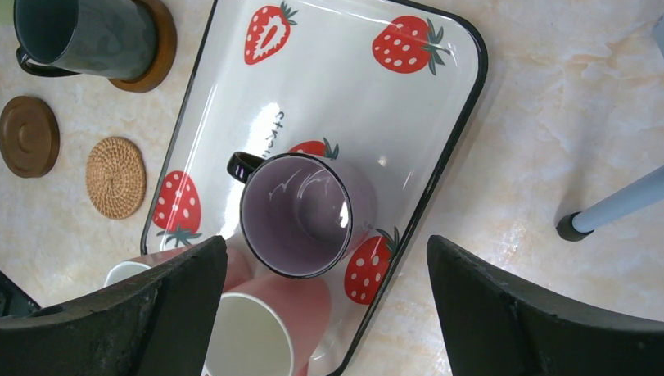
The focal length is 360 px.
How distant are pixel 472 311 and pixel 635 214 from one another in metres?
0.23

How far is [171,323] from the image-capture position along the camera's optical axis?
0.10 m

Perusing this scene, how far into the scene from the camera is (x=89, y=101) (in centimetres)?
44.3

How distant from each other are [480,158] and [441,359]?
0.18 m

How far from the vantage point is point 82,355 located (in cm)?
6.2

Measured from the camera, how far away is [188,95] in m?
0.37

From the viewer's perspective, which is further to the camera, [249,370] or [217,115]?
[217,115]

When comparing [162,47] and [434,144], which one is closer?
[434,144]

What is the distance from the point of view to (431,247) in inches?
5.60

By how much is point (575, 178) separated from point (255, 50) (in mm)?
303

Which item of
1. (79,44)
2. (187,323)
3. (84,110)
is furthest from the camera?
(84,110)

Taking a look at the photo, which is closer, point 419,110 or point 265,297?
point 265,297

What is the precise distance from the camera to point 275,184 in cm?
28.4

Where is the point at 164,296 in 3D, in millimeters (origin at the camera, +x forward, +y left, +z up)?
(92, 44, -28)

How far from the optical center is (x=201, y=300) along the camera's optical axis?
0.12 meters

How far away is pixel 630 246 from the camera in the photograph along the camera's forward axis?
9.97 inches

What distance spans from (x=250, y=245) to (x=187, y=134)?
0.591ft

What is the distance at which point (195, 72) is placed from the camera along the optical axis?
36.3 centimetres

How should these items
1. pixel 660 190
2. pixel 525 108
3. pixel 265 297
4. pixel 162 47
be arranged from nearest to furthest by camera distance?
pixel 660 190 < pixel 265 297 < pixel 525 108 < pixel 162 47

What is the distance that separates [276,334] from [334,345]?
0.10m

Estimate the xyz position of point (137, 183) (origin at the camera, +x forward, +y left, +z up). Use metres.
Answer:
(0.415, 0.227, 0.005)

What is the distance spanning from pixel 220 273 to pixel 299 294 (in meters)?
0.16

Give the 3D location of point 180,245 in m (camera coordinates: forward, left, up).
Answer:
(0.398, 0.170, -0.065)
